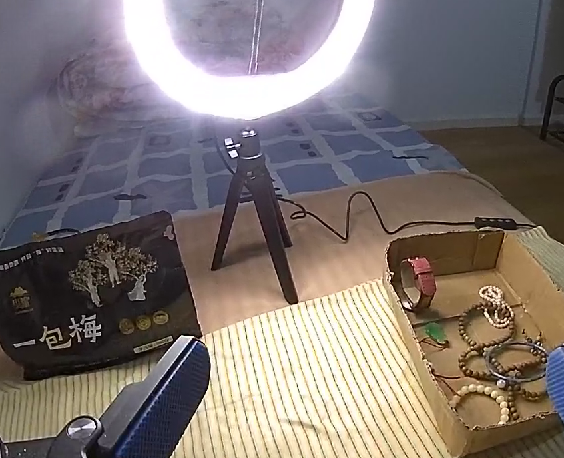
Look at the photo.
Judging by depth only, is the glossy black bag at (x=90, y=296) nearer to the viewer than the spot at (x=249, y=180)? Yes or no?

Yes

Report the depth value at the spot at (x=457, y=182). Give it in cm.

The camera is 71.7 cm from the spot at (x=457, y=182).

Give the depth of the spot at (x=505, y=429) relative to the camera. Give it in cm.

24.7 cm, roughly.

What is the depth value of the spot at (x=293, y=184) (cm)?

Close to 77.2 cm.

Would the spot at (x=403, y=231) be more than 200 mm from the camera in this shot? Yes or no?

Yes

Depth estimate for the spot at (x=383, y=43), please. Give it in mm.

1659 mm.

